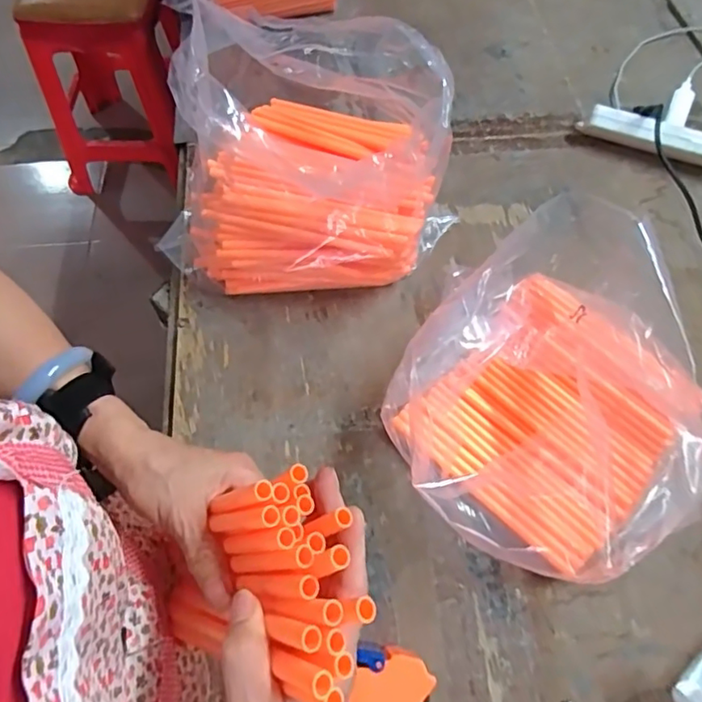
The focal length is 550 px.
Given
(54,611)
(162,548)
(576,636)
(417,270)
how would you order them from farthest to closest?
(417,270), (576,636), (162,548), (54,611)

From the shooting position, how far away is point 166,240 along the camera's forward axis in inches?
27.16

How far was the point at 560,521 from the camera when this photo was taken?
0.561 m

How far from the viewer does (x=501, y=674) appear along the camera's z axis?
54.0 cm

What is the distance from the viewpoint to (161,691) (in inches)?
15.10

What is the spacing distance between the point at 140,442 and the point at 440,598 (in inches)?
12.99

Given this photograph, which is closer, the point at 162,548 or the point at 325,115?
the point at 162,548

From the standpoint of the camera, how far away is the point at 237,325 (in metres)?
0.645

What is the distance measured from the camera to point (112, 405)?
377mm

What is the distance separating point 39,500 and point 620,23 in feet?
3.470

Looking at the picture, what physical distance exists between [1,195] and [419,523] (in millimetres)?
1665

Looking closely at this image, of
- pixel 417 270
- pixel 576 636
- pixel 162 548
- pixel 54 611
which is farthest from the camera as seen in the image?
pixel 417 270

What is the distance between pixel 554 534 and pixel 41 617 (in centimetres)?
46.0

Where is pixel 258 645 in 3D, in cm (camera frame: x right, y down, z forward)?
(-4.5, 13.5, 29.0)

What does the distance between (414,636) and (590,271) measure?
0.418 metres

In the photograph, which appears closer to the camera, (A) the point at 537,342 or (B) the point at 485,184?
(A) the point at 537,342

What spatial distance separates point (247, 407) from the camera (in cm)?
61.1

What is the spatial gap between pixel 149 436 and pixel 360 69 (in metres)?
0.383

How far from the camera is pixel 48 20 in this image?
3.744 feet

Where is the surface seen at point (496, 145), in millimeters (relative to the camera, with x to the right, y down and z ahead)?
(212, -304, 772)

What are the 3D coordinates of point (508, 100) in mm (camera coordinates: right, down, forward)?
(245, -394, 811)

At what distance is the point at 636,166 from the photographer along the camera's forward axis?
761 mm

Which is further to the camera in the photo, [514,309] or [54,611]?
[514,309]
